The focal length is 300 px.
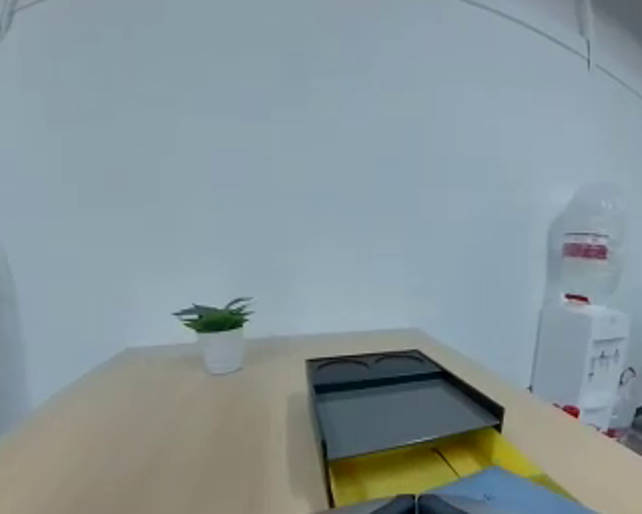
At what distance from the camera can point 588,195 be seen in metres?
0.942

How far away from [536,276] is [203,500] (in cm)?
134.7

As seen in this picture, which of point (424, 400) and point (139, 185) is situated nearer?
point (424, 400)

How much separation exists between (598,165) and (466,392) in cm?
155.4

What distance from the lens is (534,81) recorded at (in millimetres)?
1110

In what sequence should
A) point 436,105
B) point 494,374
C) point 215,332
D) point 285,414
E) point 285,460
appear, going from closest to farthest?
point 285,460
point 285,414
point 494,374
point 215,332
point 436,105

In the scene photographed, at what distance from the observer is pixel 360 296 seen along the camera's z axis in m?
1.022

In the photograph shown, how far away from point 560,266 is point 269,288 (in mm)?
1150

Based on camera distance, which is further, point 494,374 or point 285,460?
point 494,374

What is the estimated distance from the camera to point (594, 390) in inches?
31.84

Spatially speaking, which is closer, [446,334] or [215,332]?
[215,332]

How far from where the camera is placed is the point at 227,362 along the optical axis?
0.661 meters

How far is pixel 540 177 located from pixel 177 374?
1.450 m

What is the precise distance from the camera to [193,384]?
60.4 cm

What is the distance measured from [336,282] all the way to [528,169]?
91.5 centimetres

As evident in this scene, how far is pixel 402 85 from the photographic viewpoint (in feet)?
3.459

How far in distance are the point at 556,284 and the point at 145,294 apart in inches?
60.76

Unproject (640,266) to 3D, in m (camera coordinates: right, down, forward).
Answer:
(1.778, -0.090, 1.165)

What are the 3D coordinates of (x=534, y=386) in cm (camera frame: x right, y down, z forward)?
(94.7, 54.4, 104.6)

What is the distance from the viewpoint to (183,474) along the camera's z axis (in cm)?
30.2

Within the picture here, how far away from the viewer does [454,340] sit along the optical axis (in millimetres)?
1047

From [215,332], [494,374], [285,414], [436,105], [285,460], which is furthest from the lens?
[436,105]

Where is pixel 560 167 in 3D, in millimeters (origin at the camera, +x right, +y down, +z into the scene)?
(1008, -469, 1113)
